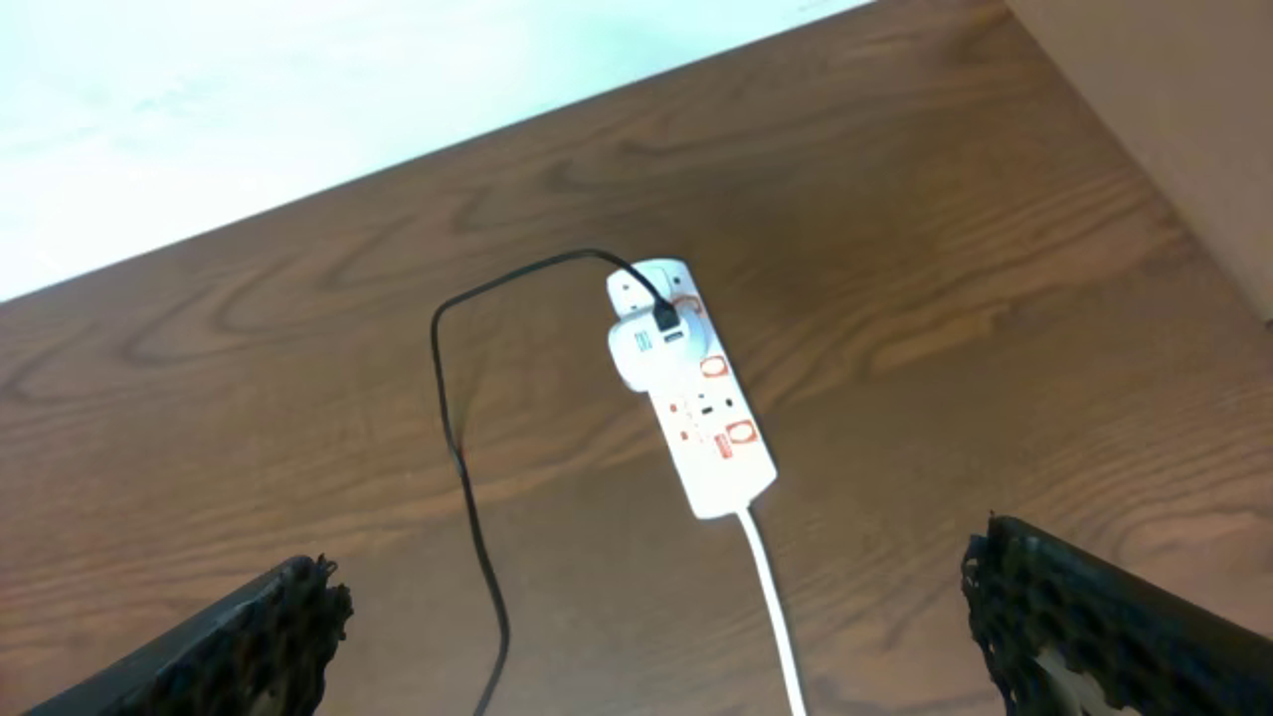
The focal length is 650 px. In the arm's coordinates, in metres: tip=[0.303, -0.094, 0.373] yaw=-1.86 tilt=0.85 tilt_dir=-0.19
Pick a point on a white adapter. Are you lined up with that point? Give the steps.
White adapter: at (673, 364)
Spot straight below the gripper: (693, 632)
Error right in the picture ≈ -0.008 m
Error up in the picture ≈ 0.173 m
Picture right, in the arm's axes = (cos(yaw), sin(yaw)) = (cos(-1.86), sin(-1.86)) = (-0.285, -0.958)
Picture up, in the arm's axes = (-sin(yaw), cos(yaw)) = (0.958, -0.285)
Move = error right * picture right + error up * picture up = -0.008 * (-0.285, -0.958) + 0.173 * (0.958, -0.285) = (0.168, -0.042) m
Goal = tip + move = (0.303, -0.094) + (0.168, -0.042) = (0.471, -0.136) m
Distance to move = sqrt(0.168^2 + (-0.042)^2) = 0.173 m
Lined up (within 0.02 m)? 0.173 >= 0.02, so no
